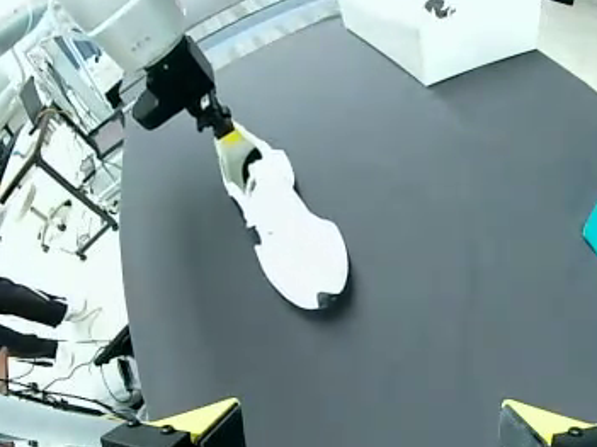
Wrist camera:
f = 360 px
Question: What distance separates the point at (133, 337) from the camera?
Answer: That's 54.8 cm.

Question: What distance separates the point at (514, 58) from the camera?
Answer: That's 60.1 cm.

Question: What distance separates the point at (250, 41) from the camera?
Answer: That's 98.3 cm.

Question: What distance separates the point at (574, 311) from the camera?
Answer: That's 32.9 cm.

